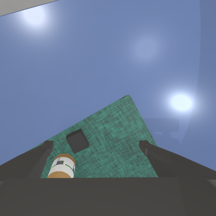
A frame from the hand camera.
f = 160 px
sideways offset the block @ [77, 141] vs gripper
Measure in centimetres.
2.8 cm to the left.
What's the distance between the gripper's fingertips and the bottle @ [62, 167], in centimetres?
19.5 cm.
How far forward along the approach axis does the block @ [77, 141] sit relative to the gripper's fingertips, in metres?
0.172 m.
